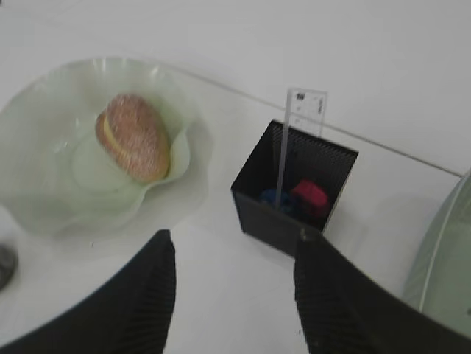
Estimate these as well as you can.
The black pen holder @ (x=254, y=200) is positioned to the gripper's right.
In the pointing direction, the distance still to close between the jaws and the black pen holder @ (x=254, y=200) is 5.0 inches.
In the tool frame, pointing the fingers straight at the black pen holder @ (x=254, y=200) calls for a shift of 0.7 inches to the right and 2.3 inches down.
